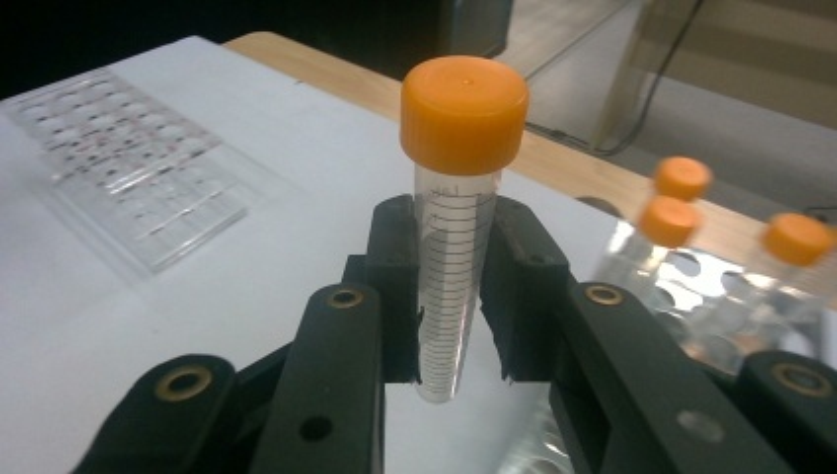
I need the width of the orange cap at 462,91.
19 millimeters
